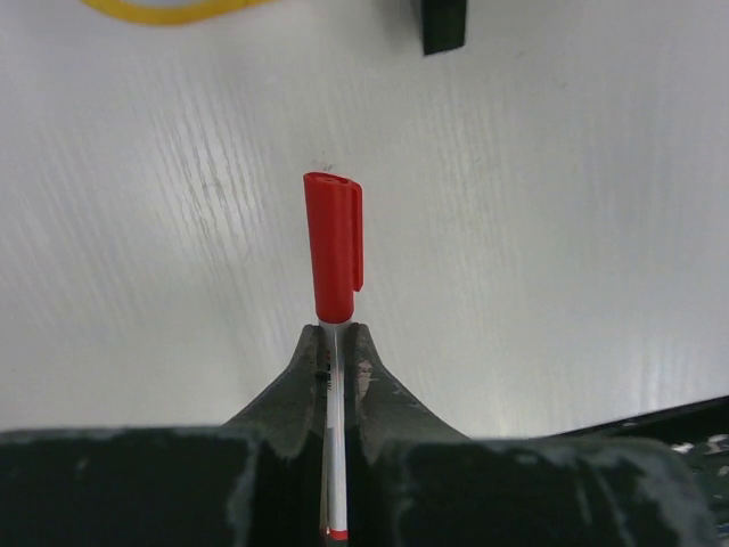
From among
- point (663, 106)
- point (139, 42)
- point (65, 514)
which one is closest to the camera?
point (65, 514)

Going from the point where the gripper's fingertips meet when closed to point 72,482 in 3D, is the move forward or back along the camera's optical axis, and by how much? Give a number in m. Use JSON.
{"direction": "back", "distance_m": 0.118}

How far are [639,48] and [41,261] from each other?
9.01 inches

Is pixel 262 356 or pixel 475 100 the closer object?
pixel 475 100

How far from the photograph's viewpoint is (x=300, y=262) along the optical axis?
0.189 m

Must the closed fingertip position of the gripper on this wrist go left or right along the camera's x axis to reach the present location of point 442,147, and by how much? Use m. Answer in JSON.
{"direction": "right", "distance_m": 0.036}

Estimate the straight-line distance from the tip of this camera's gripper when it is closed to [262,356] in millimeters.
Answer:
65

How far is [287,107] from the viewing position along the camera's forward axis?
16.8 cm

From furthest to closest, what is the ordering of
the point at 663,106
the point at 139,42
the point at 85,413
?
the point at 85,413
the point at 663,106
the point at 139,42

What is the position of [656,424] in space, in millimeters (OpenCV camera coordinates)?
(136, 70, 233)

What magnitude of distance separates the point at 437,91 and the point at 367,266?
2.68 inches

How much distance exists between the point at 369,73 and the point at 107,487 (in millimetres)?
160

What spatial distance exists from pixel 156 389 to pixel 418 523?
0.198m

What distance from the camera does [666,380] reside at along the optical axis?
22.5 centimetres

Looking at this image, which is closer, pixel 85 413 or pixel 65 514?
pixel 65 514

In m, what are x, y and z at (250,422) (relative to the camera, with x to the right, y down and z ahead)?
(-0.018, 0.024, 0.078)

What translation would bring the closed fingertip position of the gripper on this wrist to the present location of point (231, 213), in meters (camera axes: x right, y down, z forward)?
(-0.041, -0.041, 0.031)

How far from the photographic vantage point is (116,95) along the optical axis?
162mm

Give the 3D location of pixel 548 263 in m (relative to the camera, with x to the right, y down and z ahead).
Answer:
(0.073, -0.004, 0.199)

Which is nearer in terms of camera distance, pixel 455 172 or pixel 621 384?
pixel 455 172

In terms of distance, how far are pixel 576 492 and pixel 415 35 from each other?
6.38 inches

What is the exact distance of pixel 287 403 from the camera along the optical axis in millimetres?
87

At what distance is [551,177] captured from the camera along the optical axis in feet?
0.611

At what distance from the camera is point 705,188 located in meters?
0.194

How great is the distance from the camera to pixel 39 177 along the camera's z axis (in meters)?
0.169

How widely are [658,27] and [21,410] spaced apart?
28.6 centimetres

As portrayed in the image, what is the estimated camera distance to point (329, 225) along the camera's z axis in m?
0.129
